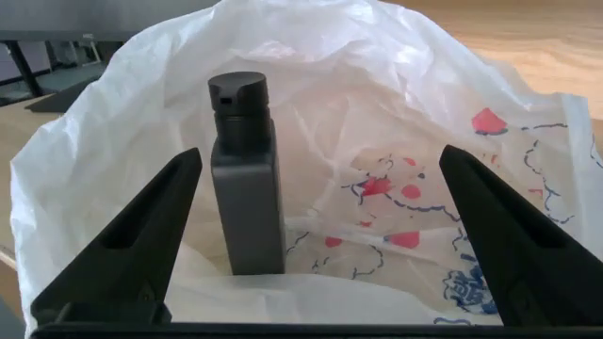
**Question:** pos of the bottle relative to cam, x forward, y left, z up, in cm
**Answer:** [16.1, 2.7, -1.2]

